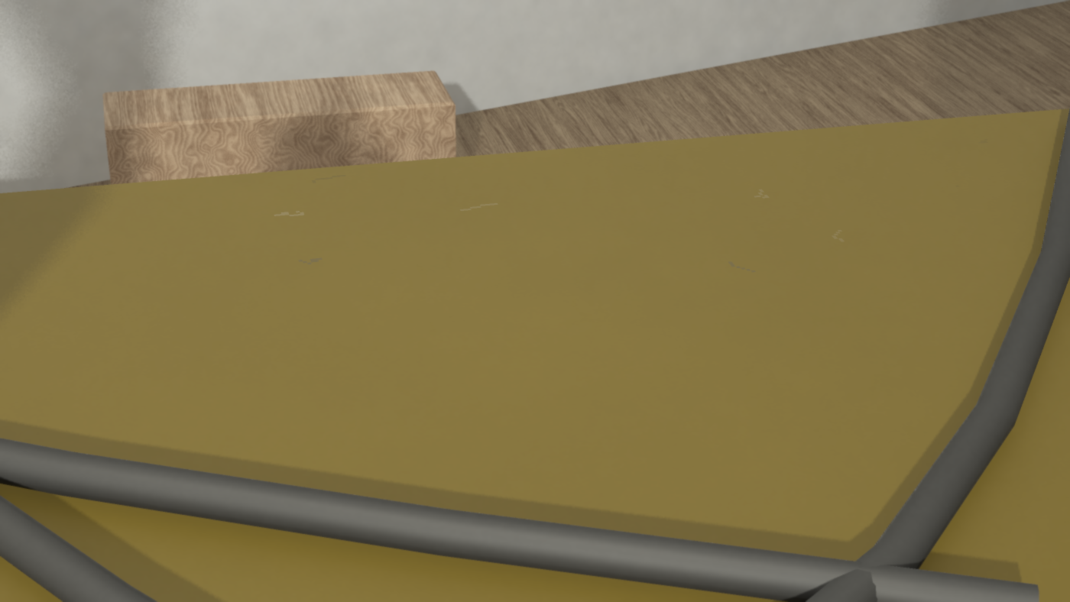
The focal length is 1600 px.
(1) Please give distance of the spot at (574, 164) from the spot at (280, 438). Answer in centimeters.
Solution: 11.7 cm.
(2) Please give distance of the spot at (199, 373) from the spot at (765, 452). Answer in centimeters.
Solution: 9.1 cm.
(3) Please give distance of the spot at (13, 554) from the spot at (63, 568). Answer in centimeters.
Solution: 1.0 cm.
(4) How much more distant from the viewpoint is the spot at (348, 409) than the spot at (63, 568) (centimeters)?
Solution: 4.6 cm.
(5) Estimate the depth separation of the spot at (574, 164) relative to the spot at (280, 438). Answer in centimeters.
Solution: 9.6 cm.
(6) Is the spot at (13, 554) nearer to the camera than the spot at (199, 373), or the other way round?
Solution: The spot at (13, 554).
(7) Would you say the spot at (765, 452) sits under 10 cm away from the camera?
Solution: No.
